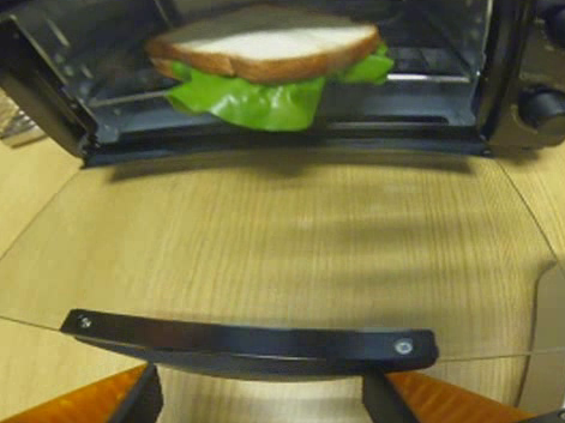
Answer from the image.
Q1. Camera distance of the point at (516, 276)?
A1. Measured from the camera, the point at (516, 276) is 8.5 inches away.

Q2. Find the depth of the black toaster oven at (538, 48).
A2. The black toaster oven at (538, 48) is at a depth of 6.0 inches.

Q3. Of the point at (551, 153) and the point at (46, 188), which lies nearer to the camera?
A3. For the point at (551, 153) versus the point at (46, 188), closer to the camera is the point at (551, 153).

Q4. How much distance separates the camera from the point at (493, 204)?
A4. The point at (493, 204) lies at roughly 9.6 inches from the camera.

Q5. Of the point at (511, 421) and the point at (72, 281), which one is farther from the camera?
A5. Of the pair the point at (72, 281) and the point at (511, 421), the one farther out is the point at (72, 281).

